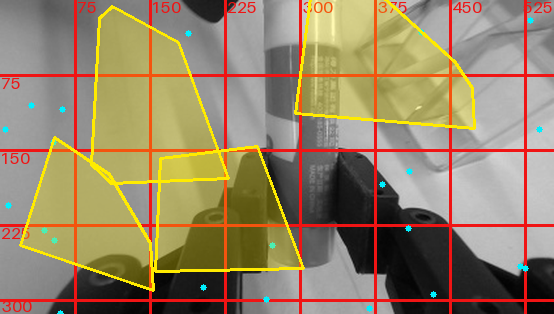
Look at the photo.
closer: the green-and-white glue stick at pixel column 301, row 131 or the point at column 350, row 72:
the green-and-white glue stick at pixel column 301, row 131
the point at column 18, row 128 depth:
15.4 centimeters
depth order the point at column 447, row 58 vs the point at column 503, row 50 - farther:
the point at column 447, row 58
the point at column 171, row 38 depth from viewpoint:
21.1 centimeters
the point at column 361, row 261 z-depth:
7.7 centimeters
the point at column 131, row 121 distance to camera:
17.0 centimeters
